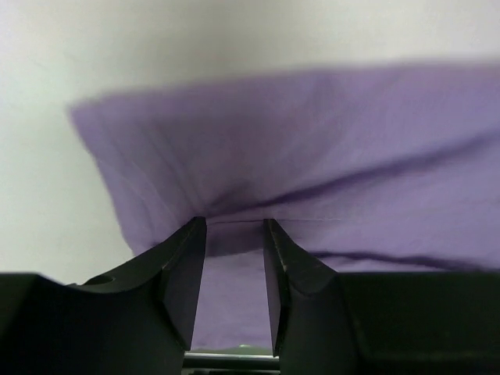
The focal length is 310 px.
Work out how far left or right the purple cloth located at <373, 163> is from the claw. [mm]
65mm to the right, approximately.
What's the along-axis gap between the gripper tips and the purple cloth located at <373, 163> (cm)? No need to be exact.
Around 2cm forward.
